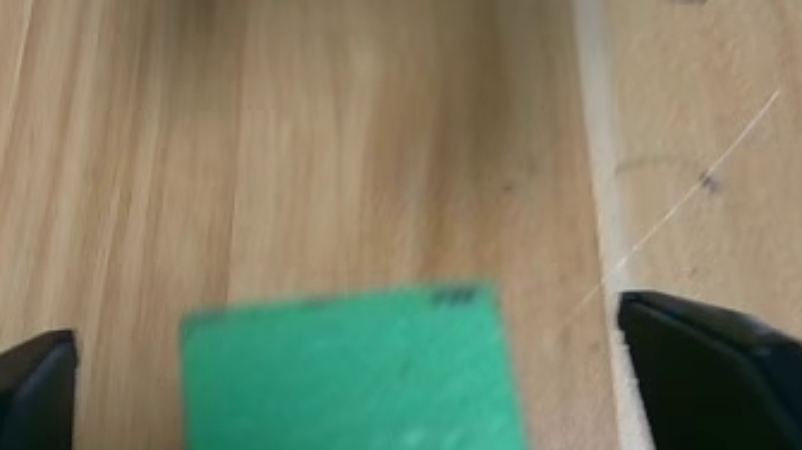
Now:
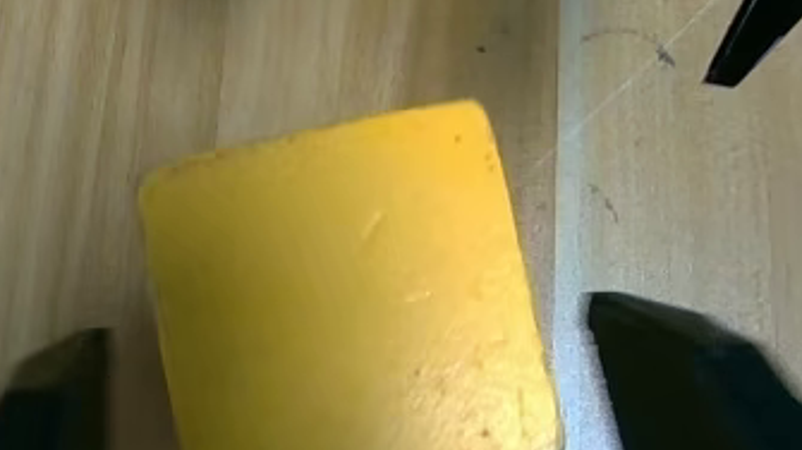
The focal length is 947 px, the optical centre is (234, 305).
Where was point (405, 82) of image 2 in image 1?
[429, 225]
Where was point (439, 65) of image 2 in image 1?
[464, 206]
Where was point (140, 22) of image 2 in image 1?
[145, 179]
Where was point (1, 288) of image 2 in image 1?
out of view
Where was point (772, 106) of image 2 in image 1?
out of view
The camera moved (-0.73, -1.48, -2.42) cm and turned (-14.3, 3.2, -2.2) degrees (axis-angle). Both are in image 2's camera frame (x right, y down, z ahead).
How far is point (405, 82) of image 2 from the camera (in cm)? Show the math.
In image 1: (429, 225)
Lens distortion: small
With the camera's turn undone = (429, 225) rotated by (14.3, -3.2, 2.2) degrees = (391, -14)
Shift in y = -14 - 82 = -96 px
Pixels from centre = -14 - 305 = -319 px
Depth = (focal length * move down - pixels from centre * move ahead) / shift = (947 * (-1.48) - (-319) * (-2.42)) / (-96) = (-1401.56 - 771.98) / (-96) = -2173.54 / (-96) = 22.6 cm
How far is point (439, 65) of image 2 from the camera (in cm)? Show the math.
In image 1: (464, 206)
Lens distortion: small
With the camera's turn undone = (464, 206) rotated by (14.3, -3.2, 2.2) degrees = (429, -33)
Shift in y = -33 - 65 = -98 px
Pixels from centre = -33 - 305 = -338 px
Depth = (focal length * move down - pixels from centre * move ahead) / shift = (947 * (-1.48) - (-338) * (-2.42)) / (-98) = (-1401.56 - 817.96) / (-98) = -2219.52 / (-98) = 22.6 cm
